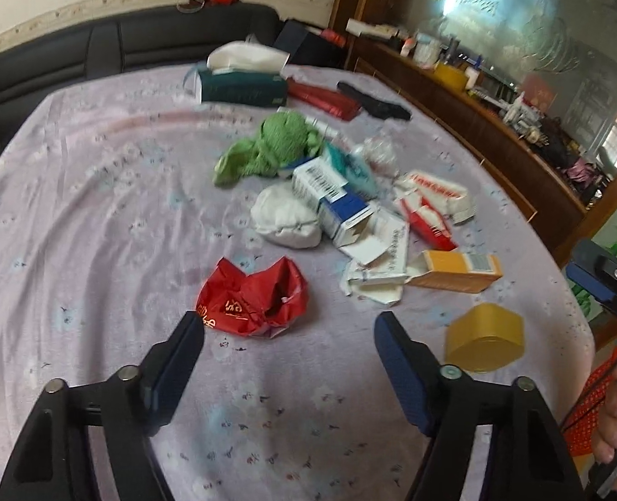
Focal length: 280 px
Kindly provide the distance between the spot at (x=343, y=49) and the spot at (x=300, y=451). Report lengths in cm. Reply in plain English.
I get 143.4 centimeters.
How far is the spot at (x=227, y=97) from me, looking through this camera, in cm? Reply in plain English.
Looks like 37.2 centimeters.
Is the spot at (x=152, y=169) farther from the camera than the spot at (x=343, y=49), or is it the other way around? Reply in plain English.
That would be the spot at (x=343, y=49).
